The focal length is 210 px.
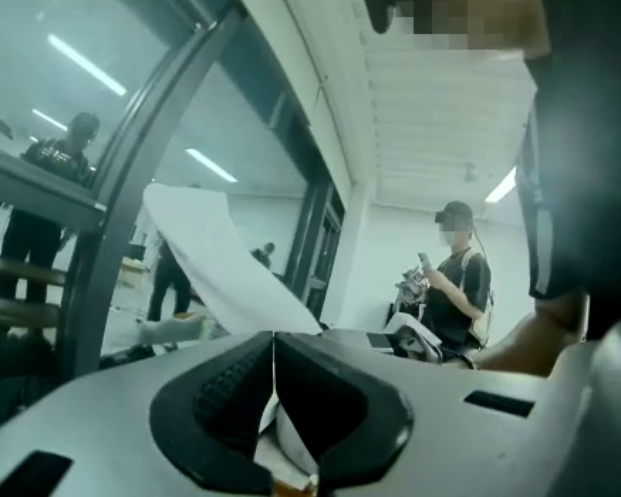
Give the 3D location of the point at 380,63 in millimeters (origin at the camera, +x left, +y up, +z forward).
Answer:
(-671, 1576, 1494)

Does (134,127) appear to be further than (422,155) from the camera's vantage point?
No

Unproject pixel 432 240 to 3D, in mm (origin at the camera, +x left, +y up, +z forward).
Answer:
(-2102, 111, 3569)

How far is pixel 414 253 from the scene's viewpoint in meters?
3.59

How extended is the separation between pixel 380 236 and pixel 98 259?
381.8cm

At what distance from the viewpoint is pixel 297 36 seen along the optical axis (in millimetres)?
1008

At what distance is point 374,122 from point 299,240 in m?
1.64

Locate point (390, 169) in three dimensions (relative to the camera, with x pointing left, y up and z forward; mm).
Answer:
(-1219, 1159, 3097)

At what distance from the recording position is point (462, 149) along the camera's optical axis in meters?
2.26

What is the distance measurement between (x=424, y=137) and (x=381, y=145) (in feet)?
1.80

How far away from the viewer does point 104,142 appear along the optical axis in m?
0.38

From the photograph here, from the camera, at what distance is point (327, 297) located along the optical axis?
2.88 meters

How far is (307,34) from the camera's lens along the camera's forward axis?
1.05 meters

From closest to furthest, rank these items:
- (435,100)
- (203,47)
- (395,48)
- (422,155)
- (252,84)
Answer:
(203,47) < (252,84) < (395,48) < (435,100) < (422,155)

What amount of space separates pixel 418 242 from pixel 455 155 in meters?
1.59

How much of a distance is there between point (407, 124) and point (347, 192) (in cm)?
111.8

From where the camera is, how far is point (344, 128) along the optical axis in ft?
6.66

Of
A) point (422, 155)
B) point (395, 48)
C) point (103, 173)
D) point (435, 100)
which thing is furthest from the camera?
point (422, 155)

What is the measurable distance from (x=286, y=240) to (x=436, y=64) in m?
2.10

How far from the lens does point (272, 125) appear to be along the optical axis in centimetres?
145.4

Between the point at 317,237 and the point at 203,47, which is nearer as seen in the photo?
the point at 203,47

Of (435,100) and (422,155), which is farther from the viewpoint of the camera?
(422,155)

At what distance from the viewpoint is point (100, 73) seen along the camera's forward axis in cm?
30.7
